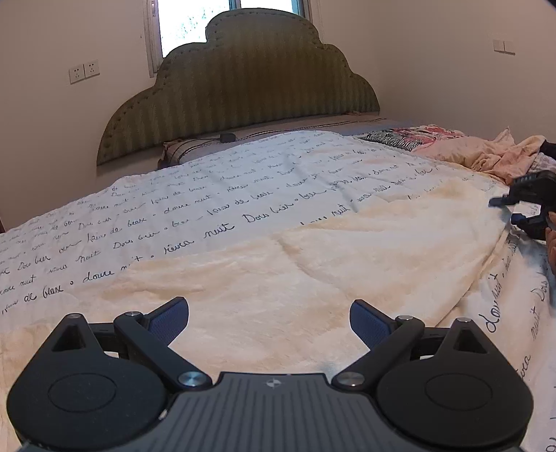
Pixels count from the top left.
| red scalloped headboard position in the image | Red scalloped headboard not visible. |
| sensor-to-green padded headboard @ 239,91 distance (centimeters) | 147.0 |
